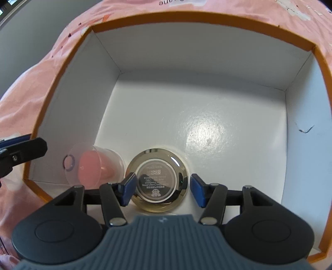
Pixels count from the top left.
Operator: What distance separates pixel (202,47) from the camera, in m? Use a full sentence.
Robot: Looking through the camera, pixel (202,47) is about 0.164 m away.
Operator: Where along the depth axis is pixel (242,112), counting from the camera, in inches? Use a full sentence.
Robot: Pixel (242,112) has a depth from the camera of 7.6 in.
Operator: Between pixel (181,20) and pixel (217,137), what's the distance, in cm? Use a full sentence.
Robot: Measured in 3D, the distance from pixel (181,20) to pixel (217,137) is 15.0 cm.
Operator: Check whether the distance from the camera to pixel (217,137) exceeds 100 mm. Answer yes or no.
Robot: Yes
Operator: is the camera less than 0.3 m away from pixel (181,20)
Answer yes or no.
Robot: Yes
